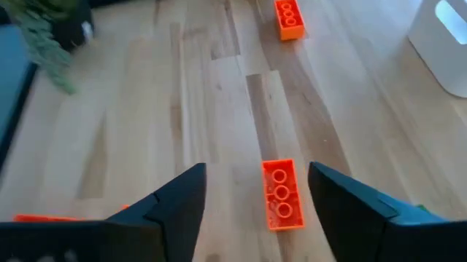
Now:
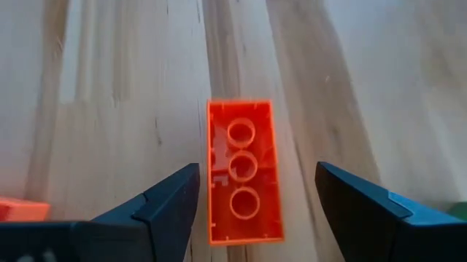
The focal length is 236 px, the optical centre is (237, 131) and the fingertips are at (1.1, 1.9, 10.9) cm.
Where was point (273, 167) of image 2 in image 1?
[296, 192]
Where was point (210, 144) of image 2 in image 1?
[264, 182]
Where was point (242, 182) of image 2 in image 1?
[282, 200]
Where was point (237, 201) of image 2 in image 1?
[280, 209]
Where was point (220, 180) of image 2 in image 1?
[272, 199]
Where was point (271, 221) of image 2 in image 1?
[297, 218]
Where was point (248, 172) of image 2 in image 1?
[284, 195]
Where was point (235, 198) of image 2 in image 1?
[279, 207]
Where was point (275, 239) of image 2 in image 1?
[299, 226]
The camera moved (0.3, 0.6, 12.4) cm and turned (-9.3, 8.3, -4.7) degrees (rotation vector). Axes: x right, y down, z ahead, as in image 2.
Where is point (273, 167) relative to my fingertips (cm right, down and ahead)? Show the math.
Same point in image 1: (296, 192)
Lens distortion: small, but there's too little parallax to triangulate reliably
Depth by eye: about 10.6 cm
Right of the camera = (x - centre x) * depth / focal length = (273 - 237) * 10.6 / 236 = 1.6 cm
Down from the camera = (y - centre y) * depth / focal length = (167 - 131) * 10.6 / 236 = 1.6 cm
From the fingertips = (right, down, depth) - fingertips = (1.6, 1.6, 10.6) - (1.1, 1.9, 10.9) = (0.5, -0.3, -0.3) cm
Would closing now pinch that exact spot? yes
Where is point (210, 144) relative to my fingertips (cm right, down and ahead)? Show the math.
Same point in image 1: (264, 182)
Lens distortion: small
Without the rotation = (264, 182) rotated by (9.3, -8.3, 4.7) degrees = (227, 143)
Shift in x = 227 - 210 = 17 px
Pixels from centre = 227 - 237 = -10 px
Depth = (focal length * move right - pixels from centre * move ahead) / shift = (236 * 0.3 - (-10) * 12.4) / 17 = (70.8 - (-124)) / 17 = 194.8 / 17 = 11.5 cm
Right of the camera = (x - centre x) * depth / focal length = (210 - 237) * 11.5 / 236 = -1.3 cm
Down from the camera = (y - centre y) * depth / focal length = (144 - 131) * 11.5 / 236 = 0.6 cm
From the fingertips = (right, down, depth) - fingertips = (-1.3, 0.6, 11.5) - (1.1, 1.9, 10.9) = (-2.4, -1.3, 0.6) cm
Would closing now pinch that exact spot? maybe
